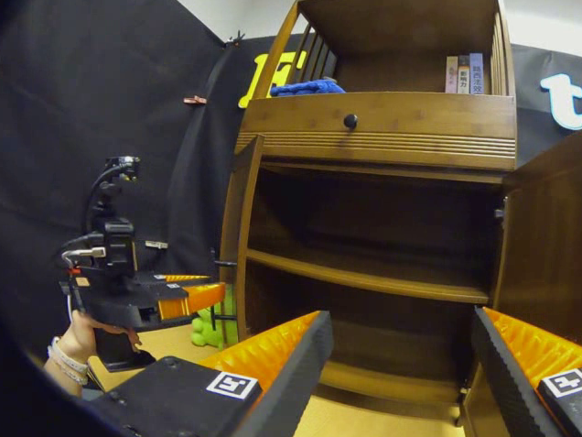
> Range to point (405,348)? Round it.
72 cm
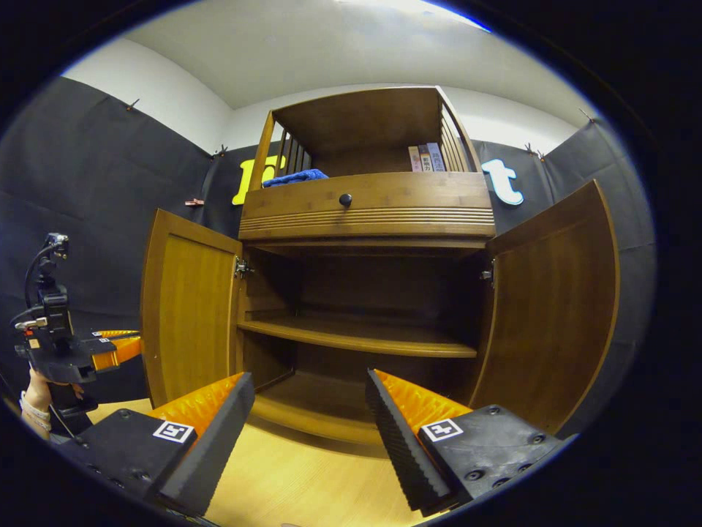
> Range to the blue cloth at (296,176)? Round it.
57 cm
